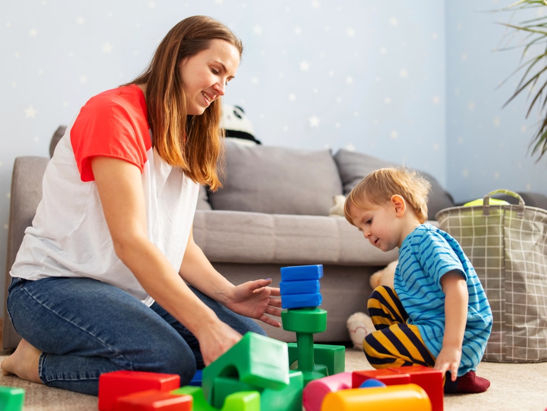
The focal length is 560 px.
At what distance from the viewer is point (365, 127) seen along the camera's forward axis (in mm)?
3086

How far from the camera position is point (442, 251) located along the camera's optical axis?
3.86 feet

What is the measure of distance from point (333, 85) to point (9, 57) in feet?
5.19

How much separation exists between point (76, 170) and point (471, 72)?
2492mm

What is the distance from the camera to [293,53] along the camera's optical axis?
2960 mm

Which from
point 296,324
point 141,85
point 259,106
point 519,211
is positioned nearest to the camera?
point 296,324

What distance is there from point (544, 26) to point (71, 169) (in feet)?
6.36

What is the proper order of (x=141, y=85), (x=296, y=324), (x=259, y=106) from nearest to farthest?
(x=296, y=324) < (x=141, y=85) < (x=259, y=106)

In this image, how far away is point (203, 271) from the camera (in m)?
1.38

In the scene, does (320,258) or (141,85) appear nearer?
(141,85)

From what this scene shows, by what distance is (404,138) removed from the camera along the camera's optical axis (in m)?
3.16

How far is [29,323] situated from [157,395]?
50 centimetres

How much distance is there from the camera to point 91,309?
1087mm

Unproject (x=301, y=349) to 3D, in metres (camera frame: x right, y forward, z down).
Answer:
(0.06, 1.08, 0.28)

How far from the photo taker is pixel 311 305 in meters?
1.09

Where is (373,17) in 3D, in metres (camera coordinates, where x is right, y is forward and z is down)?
(0.56, 3.13, -1.05)

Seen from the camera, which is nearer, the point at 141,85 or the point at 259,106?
the point at 141,85

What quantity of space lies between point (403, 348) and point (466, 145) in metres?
2.14

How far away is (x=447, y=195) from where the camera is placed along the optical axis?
2.75 metres

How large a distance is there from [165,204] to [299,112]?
1.82m

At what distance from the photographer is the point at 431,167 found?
3.21 m

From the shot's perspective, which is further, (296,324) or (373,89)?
(373,89)

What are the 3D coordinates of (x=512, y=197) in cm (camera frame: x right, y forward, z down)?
(95, 219, -3)
